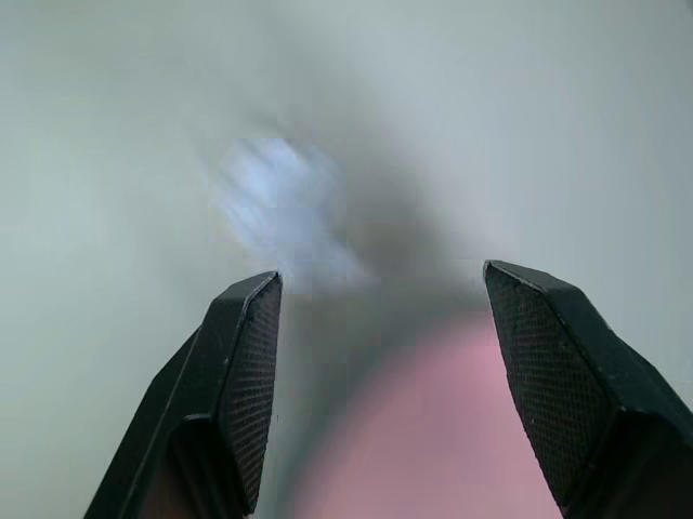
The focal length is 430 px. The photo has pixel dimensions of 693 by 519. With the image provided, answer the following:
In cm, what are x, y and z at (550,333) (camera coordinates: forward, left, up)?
(7.1, -3.5, -1.2)

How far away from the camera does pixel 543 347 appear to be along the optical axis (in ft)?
0.24

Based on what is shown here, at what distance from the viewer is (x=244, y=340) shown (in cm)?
6.9

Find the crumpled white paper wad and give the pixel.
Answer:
[280, 200]

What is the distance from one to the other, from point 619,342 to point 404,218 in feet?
0.47

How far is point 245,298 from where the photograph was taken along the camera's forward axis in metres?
0.07

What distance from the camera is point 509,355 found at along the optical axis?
90 mm

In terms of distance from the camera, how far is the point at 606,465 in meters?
0.06

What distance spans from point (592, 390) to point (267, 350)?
56 mm

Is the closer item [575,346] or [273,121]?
[575,346]

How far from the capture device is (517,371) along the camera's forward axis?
0.281ft

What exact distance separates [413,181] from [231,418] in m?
0.17

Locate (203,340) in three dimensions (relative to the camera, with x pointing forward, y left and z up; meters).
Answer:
(0.068, 0.022, -0.013)

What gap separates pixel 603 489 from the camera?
62mm

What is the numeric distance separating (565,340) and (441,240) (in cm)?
14.9

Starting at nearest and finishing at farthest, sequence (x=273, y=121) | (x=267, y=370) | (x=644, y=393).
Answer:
(x=644, y=393)
(x=267, y=370)
(x=273, y=121)

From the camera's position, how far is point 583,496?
2.53 inches

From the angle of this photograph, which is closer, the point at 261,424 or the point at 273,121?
the point at 261,424
